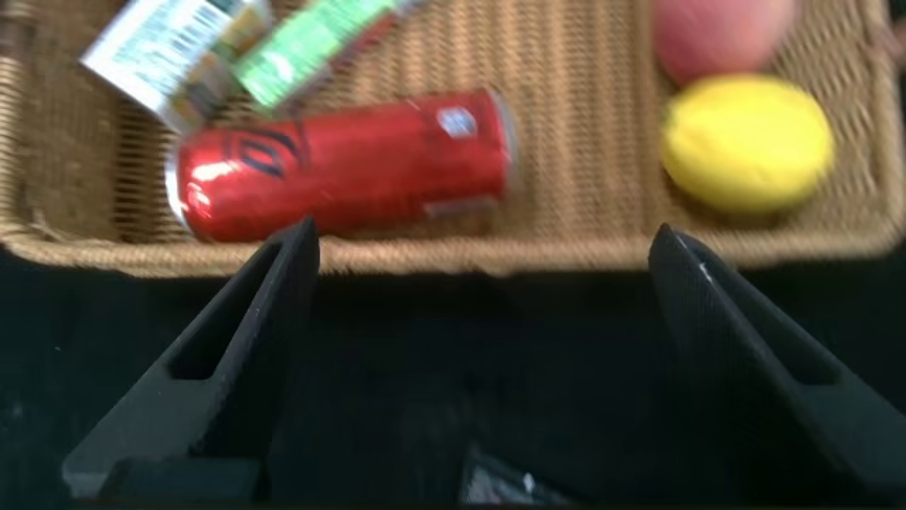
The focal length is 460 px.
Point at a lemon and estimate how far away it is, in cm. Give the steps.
Pixel: (748, 142)
Edges: (748, 74), (748, 216)
Size in pixels = 216 - 74 = 142 px
Physical size ≈ 7.1 cm
Depth = focal length × physical size / size in pixels = 460 × 7.1 / 142 = 23.0 cm
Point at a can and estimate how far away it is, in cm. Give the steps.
Pixel: (340, 162)
Edges: (179, 196), (515, 143)
Size in pixels = √((515 - 179)² + (196 - 143)²) = 340 px
Physical size ≈ 15.7 cm
Depth = focal length × physical size / size in pixels = 460 × 15.7 / 340 = 21.2 cm
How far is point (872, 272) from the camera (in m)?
0.274
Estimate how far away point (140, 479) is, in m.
0.062
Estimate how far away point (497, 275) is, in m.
0.260
